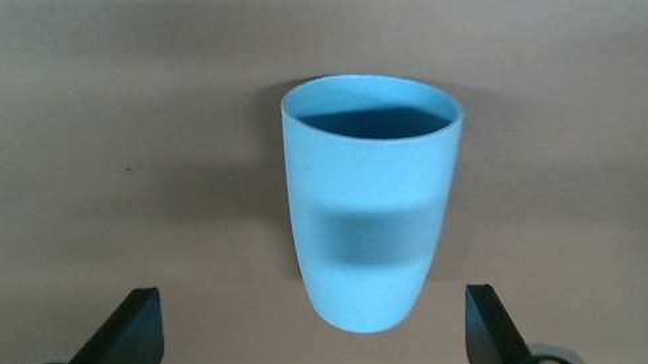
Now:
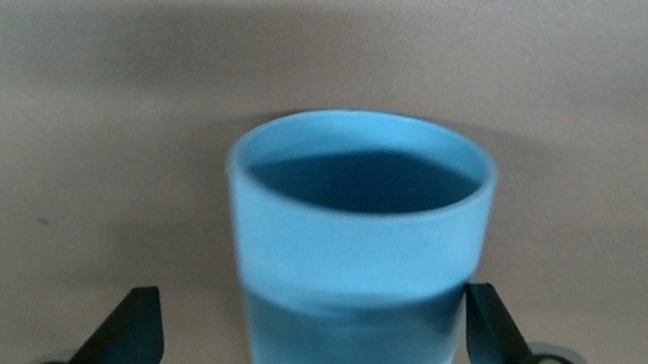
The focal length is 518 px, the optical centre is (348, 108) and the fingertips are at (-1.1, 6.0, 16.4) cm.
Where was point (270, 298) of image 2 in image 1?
[311, 201]
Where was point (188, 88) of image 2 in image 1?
[225, 61]
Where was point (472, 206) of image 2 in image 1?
[445, 134]
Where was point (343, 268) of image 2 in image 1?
[361, 175]
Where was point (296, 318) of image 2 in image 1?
[331, 213]
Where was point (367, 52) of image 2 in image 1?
[367, 28]
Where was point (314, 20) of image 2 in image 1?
[324, 6]
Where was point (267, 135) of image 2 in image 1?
[301, 95]
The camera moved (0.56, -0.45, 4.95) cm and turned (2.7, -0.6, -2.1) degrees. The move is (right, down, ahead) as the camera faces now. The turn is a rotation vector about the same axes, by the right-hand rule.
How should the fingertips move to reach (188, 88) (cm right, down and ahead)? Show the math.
Match in image 1: (225, 61)
Lens distortion: small
Without the rotation = (225, 61) rotated by (-2.7, 0.6, 2.1) degrees = (232, 81)
Parallax in x = 232 − 188 = 44 px
Pixels from centre = 232 − 348 = -116 px
Depth = (focal length × move right − pixels from centre × move ahead) / parallax = (518 × 0.56 − (-116) × 4.95) / 44 = (290.08 − (-574.2)) / 44 = 864.28 / 44 = 19.6 cm
Right of the camera = (x − centre x) × depth / focal length = (188 − 348) × 19.6 / 518 = -6.1 cm
Down from the camera = (y − centre y) × depth / focal length = (88 − 108) × 19.6 / 518 = -0.8 cm
Offset = (right, down, depth) − fingertips = (-6.1, -0.8, 19.6) − (-1.1, 6.0, 16.4) = (-5.0, -6.8, 3.2) cm
Would the fingertips close on that exact spot? no
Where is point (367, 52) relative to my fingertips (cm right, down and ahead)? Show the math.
Match in image 1: (367, 28)
Lens distortion: small
Without the rotation = (367, 28) rotated by (-2.7, 0.6, 2.1) degrees = (375, 54)
Parallax in x = 375 − 367 = 8 px, too small to triangulate
Estimated depth ≈ 18.3 cm
Right of the camera = (x − centre x) × depth / focal length = (367 − 348) × 18.3 / 518 = 0.7 cm
Down from the camera = (y − centre y) × depth / focal length = (52 − 108) × 18.3 / 518 = -2.0 cm
Offset = (right, down, depth) − fingertips = (0.7, -2.0, 18.3) − (-1.1, 6.0, 16.4) = (1.8, -8.0, 1.9) cm
Would the fingertips close on that exact spot? no
